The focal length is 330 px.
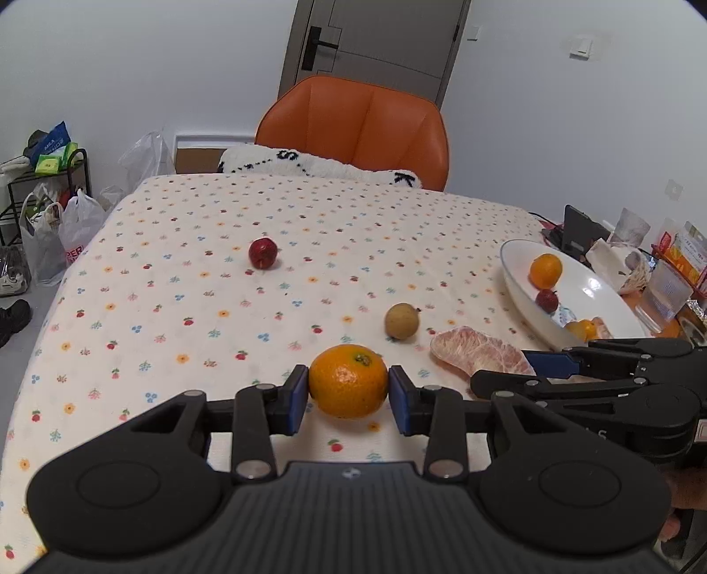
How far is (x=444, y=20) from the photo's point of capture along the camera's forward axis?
1260 mm

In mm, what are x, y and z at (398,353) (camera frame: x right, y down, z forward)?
(33, 40, 224)

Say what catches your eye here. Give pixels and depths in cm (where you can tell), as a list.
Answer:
- rack (77, 171)
- phone stand (579, 229): 47.2 cm
- orange chair (358, 132): 77.7 cm

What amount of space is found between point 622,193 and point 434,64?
1234 millimetres

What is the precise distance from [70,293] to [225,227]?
167mm

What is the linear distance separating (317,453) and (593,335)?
0.275 metres

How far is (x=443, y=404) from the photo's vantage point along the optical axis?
95 mm

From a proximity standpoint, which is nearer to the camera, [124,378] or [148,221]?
[124,378]

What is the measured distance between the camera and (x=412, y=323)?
0.740ft

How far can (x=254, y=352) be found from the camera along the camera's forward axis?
198 millimetres

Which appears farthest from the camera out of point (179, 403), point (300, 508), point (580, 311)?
point (580, 311)

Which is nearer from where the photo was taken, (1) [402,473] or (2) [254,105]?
(1) [402,473]

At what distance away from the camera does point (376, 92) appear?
75.3 centimetres

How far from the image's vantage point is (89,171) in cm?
123.2

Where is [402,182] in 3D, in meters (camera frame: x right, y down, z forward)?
(0.117, -0.255, 0.706)

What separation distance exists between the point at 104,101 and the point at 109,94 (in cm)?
4.5

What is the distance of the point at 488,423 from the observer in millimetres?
94

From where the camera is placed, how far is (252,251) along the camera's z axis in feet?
0.843
